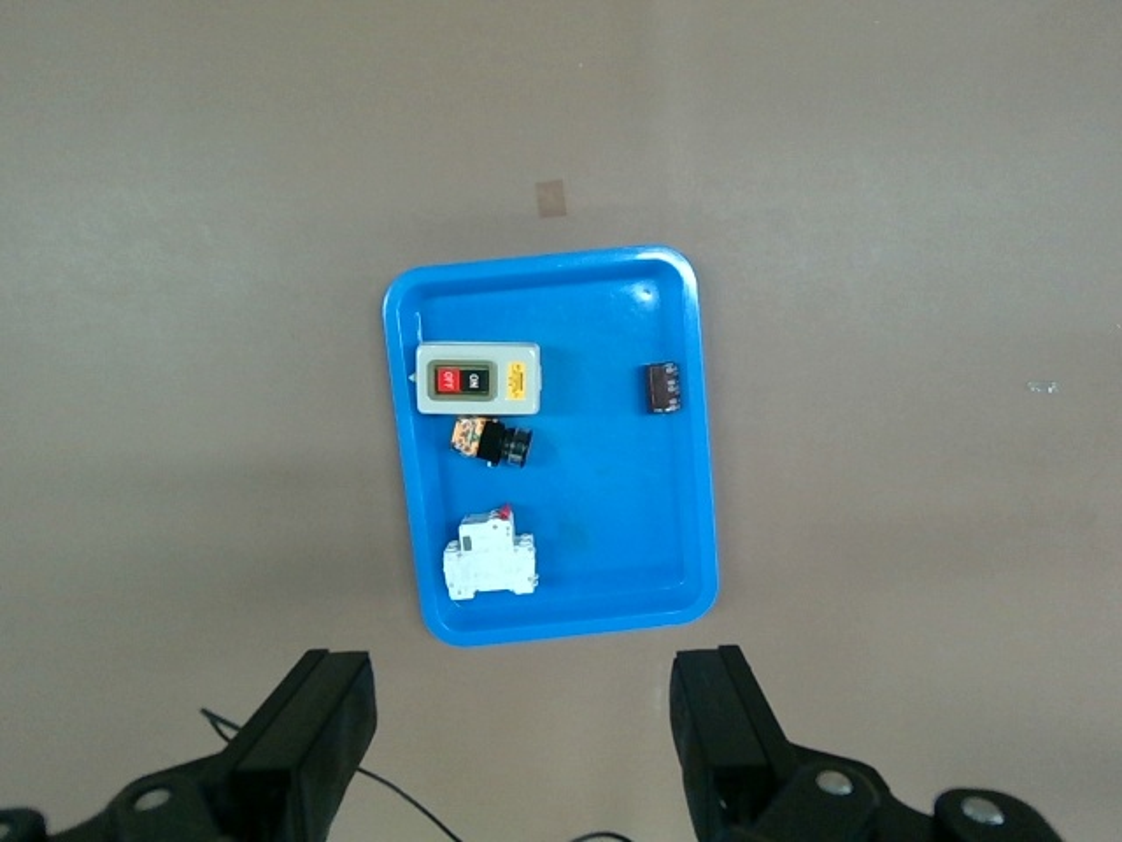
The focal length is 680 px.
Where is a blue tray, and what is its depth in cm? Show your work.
Position in the image: (614, 486)
Edge pixels: (535, 256), (572, 633)
Span in the image = √((572 − 535)² + (633 − 256)²) = 379 px
Actual span ≈ 32.8 cm
Depth = focal length × actual span / span in the image = 680 × 32.8 / 379 = 58.8 cm
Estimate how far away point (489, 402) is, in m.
0.549
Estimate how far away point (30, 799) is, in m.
0.645
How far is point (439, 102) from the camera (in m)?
0.569
